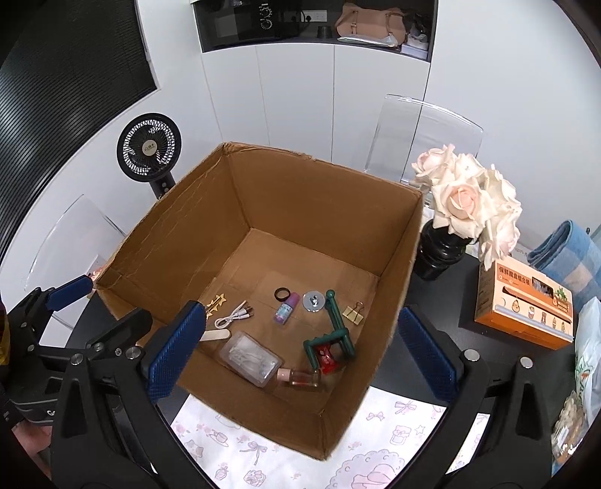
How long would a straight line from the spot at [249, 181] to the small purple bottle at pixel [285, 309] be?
Just about 21.4 cm.
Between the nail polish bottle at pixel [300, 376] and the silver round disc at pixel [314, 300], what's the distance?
Straight line: 13.1 cm.
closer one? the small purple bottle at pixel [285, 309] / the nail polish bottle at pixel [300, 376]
That would be the nail polish bottle.
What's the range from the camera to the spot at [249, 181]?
The depth is 36.0 cm.
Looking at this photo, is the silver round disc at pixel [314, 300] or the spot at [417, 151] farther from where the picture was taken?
Probably the spot at [417, 151].
